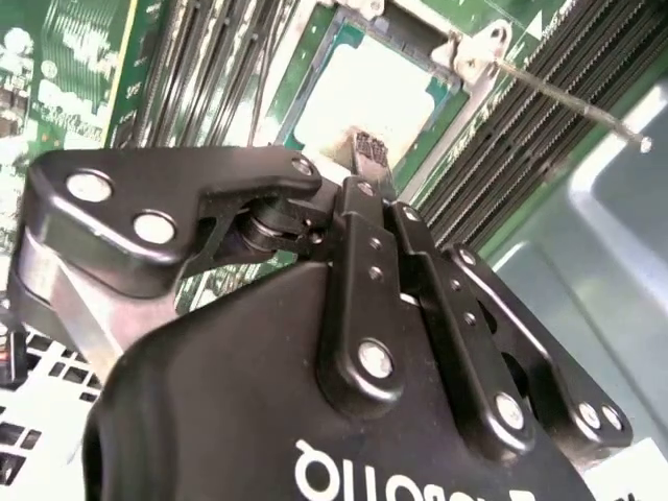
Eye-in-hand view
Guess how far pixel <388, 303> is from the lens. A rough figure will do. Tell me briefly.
The distance from the camera to pixel <388, 303> is 0.08 meters.
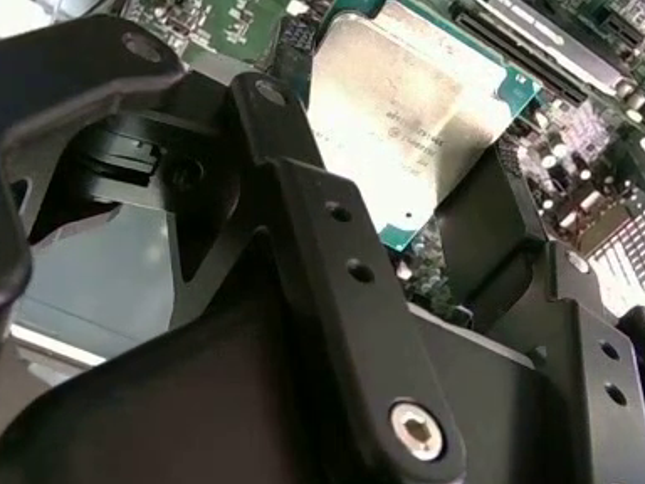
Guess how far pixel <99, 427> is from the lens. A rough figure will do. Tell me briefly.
The distance from the camera to pixel <99, 427> is 0.06 meters.
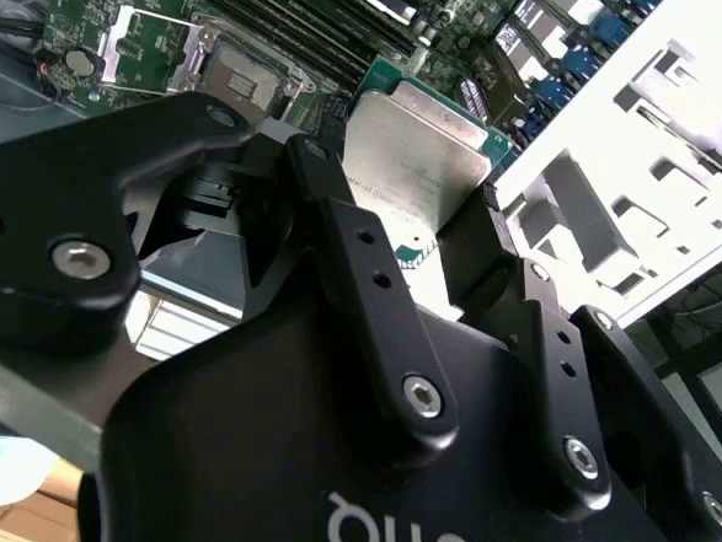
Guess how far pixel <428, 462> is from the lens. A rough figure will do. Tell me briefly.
The distance from the camera to pixel <428, 462> is 0.07 meters.
